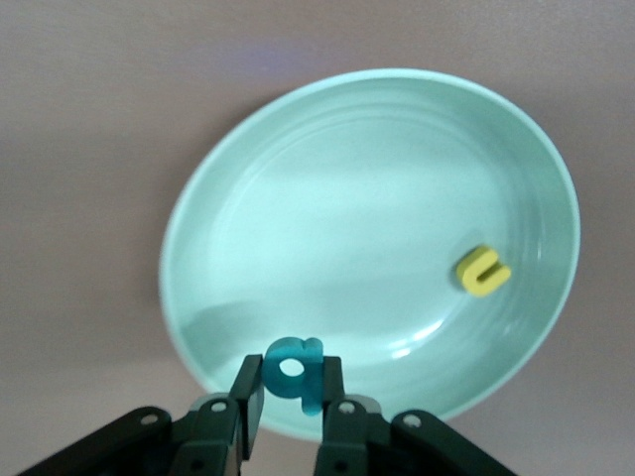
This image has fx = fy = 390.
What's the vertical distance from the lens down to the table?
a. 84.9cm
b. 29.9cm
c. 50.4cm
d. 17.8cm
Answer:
d. 17.8cm
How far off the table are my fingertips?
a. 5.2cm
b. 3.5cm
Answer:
a. 5.2cm
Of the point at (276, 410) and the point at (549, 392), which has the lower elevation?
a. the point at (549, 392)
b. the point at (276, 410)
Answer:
a. the point at (549, 392)
